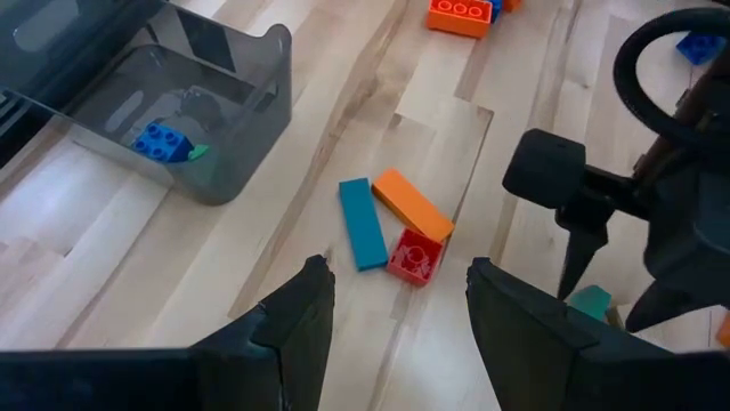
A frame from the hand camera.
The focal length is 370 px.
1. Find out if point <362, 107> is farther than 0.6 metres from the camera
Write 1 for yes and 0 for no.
0
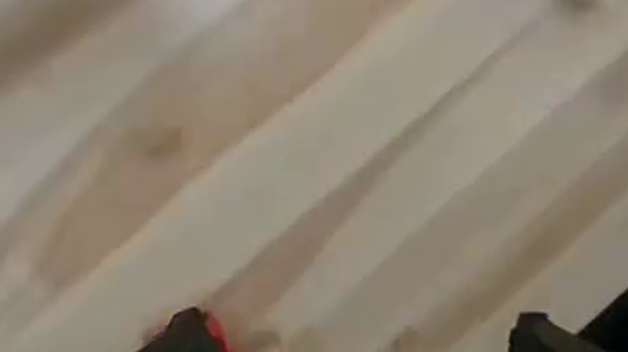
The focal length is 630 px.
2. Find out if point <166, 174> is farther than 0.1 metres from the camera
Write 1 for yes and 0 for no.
1
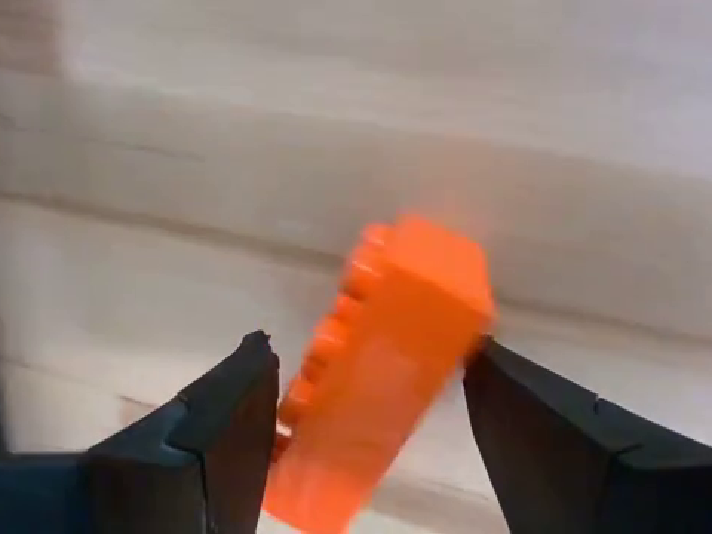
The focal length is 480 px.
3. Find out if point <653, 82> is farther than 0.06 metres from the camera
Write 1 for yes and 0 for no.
1
